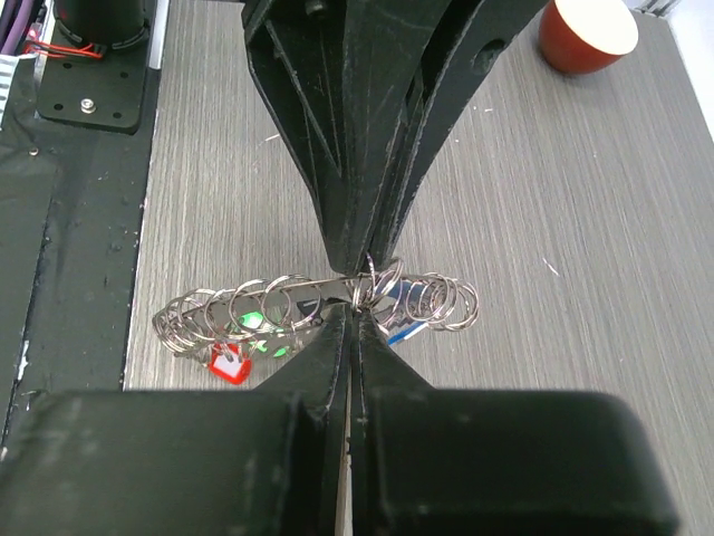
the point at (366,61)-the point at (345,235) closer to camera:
the point at (366,61)
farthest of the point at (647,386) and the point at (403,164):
the point at (647,386)
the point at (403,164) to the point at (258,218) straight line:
10 in
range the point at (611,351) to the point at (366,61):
17 in
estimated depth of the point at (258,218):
14 in
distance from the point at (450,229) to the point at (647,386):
10 in
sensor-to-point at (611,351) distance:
17 in
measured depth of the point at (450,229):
16 in
